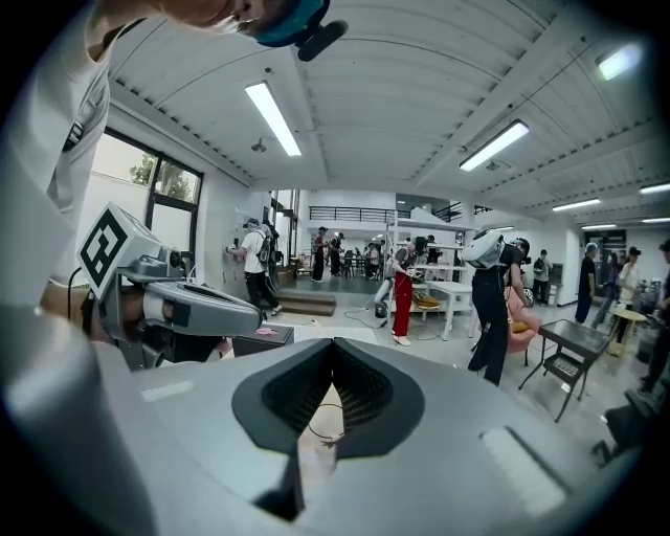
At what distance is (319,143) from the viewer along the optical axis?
6.651 ft

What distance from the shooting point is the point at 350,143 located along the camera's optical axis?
2147 mm

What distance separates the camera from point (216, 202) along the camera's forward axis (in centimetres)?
247.7

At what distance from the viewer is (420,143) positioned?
1.89m

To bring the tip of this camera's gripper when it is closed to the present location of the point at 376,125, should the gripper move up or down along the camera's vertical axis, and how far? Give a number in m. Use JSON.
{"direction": "up", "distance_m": 1.870}

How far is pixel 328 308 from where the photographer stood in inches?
115.88

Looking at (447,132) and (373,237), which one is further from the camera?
(373,237)

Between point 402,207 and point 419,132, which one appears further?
point 402,207

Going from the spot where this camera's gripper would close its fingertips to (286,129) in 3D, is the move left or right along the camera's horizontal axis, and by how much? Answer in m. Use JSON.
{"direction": "left", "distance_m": 0.535}

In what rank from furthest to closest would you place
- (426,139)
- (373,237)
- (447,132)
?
(373,237), (426,139), (447,132)

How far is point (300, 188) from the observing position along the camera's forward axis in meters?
3.44

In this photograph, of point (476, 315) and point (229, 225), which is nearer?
point (476, 315)

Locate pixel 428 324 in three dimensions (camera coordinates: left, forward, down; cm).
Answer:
(-161.7, 241.3, 106.0)

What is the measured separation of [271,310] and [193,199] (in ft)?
8.55

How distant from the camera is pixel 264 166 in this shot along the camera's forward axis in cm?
286.5

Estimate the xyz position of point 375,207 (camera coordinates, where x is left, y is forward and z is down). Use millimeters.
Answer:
(-1187, 4492, -1644)

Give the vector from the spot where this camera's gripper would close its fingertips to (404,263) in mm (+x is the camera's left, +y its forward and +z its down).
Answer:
(-908, 1855, -49)

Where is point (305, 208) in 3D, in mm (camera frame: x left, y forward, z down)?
(949, 4779, -1702)

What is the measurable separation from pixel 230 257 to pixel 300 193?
3.08m

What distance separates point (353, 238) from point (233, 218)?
3204 millimetres

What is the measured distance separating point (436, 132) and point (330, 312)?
129.71 inches

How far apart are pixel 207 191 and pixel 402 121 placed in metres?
3.29

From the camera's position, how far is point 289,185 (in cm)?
338.8

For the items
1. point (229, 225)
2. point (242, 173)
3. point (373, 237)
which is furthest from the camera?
point (373, 237)

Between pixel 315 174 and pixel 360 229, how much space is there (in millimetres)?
2060

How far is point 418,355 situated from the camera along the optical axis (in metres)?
1.60

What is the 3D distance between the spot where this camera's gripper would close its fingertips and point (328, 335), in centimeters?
67.1
